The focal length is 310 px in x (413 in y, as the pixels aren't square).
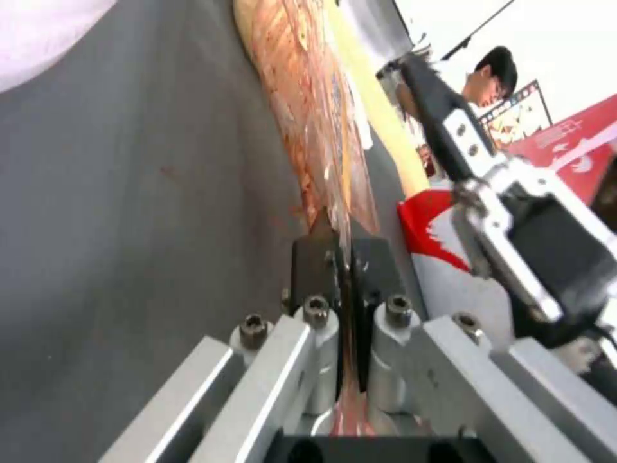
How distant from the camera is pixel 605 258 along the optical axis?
132 mm

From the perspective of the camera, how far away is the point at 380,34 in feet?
9.763

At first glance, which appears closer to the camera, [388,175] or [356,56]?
[388,175]

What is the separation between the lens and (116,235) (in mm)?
111

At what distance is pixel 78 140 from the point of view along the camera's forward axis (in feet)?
0.362

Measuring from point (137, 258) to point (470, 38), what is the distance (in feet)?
11.282

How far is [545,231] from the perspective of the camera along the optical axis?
0.477ft

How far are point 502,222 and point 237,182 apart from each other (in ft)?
0.452

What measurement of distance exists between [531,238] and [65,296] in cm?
18.8

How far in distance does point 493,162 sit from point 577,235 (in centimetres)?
4.3

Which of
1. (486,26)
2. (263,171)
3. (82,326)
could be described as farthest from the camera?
(486,26)

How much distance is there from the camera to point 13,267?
0.085m

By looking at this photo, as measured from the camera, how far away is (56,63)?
11.3 centimetres

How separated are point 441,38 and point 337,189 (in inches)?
133.89

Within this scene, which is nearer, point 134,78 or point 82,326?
point 82,326

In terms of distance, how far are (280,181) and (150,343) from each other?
0.411 ft

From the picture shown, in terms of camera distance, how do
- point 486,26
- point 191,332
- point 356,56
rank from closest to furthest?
point 191,332 < point 356,56 < point 486,26

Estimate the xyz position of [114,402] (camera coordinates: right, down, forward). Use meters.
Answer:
(-0.059, 0.039, 0.094)

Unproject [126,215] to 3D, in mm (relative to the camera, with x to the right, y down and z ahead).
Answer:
(-68, -5, 117)

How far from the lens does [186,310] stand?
0.406ft

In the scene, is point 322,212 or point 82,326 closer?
point 82,326

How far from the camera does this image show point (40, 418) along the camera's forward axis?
0.080 meters

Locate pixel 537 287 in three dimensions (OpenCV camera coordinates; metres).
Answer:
(0.104, 0.019, 0.141)
